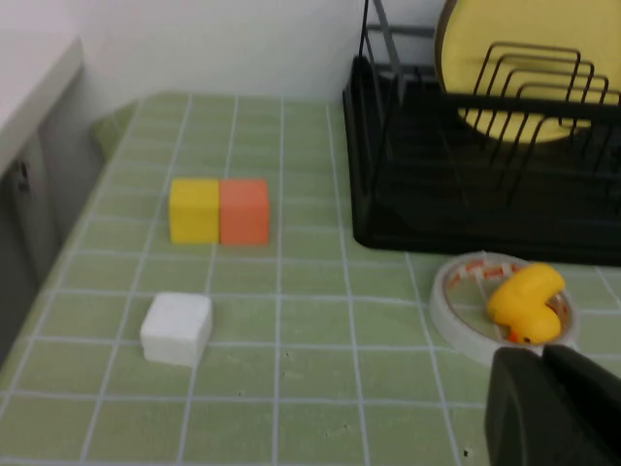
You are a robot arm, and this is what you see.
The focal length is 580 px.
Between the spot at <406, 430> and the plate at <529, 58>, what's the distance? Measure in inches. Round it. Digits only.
15

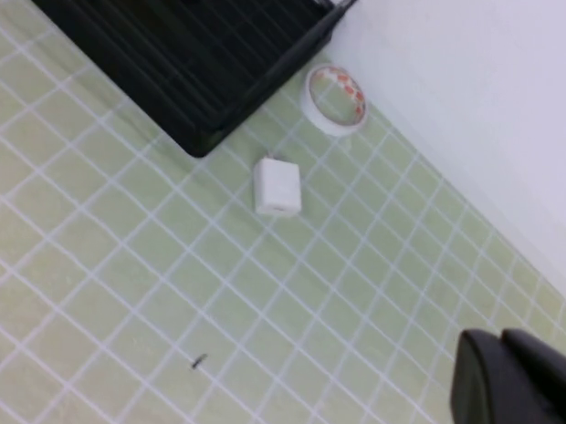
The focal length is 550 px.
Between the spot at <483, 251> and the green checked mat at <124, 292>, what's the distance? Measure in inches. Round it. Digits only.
18

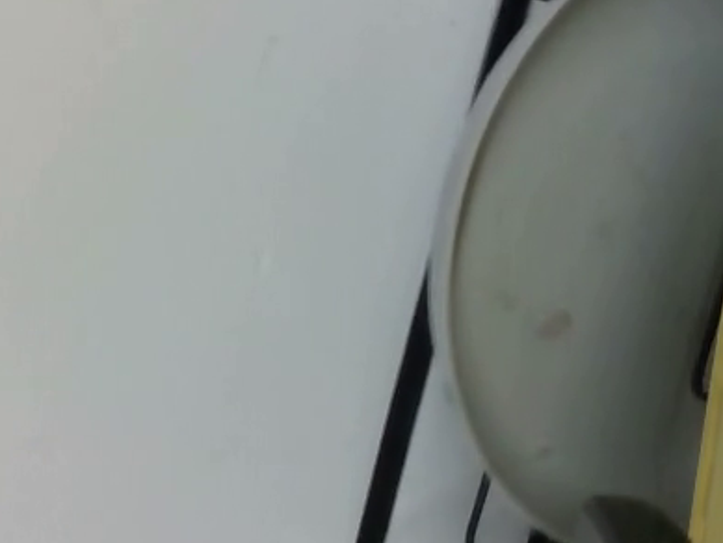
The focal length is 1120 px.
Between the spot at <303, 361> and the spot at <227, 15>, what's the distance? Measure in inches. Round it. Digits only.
5

